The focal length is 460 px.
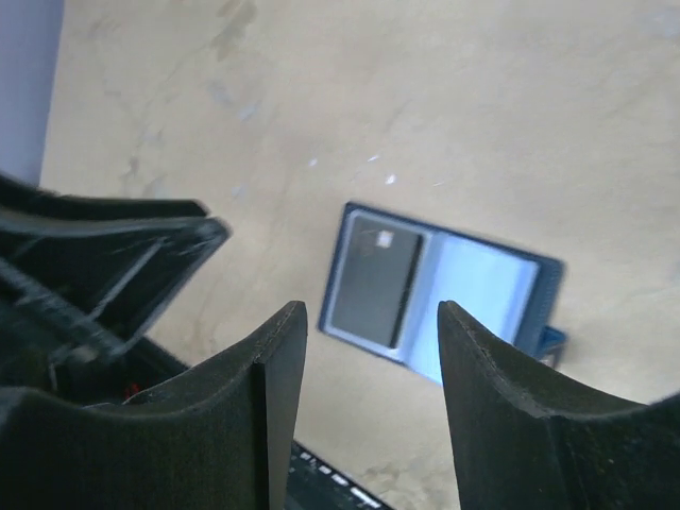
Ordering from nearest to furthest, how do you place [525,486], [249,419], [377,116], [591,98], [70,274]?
[525,486] < [249,419] < [70,274] < [591,98] < [377,116]

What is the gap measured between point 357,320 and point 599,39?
234mm

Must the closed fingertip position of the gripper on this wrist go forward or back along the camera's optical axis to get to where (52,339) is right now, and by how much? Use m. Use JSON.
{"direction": "forward", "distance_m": 0.070}

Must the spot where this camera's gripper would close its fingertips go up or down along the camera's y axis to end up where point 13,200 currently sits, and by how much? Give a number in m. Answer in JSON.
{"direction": "up", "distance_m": 0.044}

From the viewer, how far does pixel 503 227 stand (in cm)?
28.7

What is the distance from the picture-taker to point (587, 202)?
0.259 meters

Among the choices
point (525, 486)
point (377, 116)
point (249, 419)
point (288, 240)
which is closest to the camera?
point (525, 486)

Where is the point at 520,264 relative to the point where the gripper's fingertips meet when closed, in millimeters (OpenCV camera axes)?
(98, -12, 121)

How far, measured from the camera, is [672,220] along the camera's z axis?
235 mm

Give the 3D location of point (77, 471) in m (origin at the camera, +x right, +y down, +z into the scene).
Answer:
(-0.024, 0.020, 0.043)

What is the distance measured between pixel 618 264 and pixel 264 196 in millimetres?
273

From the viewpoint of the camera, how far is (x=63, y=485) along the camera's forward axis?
0.135ft

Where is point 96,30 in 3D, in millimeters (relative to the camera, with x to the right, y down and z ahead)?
(-267, -247, 530)

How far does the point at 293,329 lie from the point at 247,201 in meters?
0.301

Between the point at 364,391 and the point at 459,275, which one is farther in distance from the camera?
the point at 364,391

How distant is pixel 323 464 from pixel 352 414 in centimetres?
5.3

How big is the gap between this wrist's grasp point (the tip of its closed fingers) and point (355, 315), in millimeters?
190

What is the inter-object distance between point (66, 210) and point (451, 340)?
0.737ft

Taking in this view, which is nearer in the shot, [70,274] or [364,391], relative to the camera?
[70,274]

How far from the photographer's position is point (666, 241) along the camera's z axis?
237mm

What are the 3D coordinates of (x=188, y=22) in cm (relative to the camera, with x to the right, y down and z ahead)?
(-14.1, -21.7, 44.5)

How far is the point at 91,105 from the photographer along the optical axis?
53.8cm

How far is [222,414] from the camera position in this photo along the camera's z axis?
0.070 m

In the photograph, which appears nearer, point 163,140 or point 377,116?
point 377,116

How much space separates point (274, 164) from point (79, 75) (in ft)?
1.043

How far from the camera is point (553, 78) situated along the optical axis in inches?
10.54

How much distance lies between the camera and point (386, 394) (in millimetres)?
339
